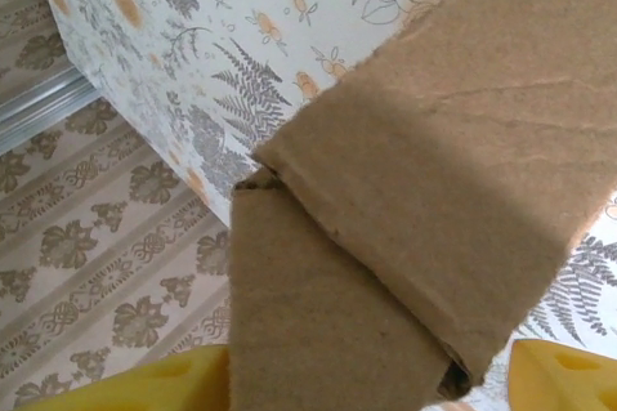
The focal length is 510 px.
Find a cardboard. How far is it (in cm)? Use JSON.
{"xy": [420, 204], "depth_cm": 7.6}
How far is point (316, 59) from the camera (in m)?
0.289
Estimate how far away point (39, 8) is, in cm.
59.2
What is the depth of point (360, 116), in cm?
7.9
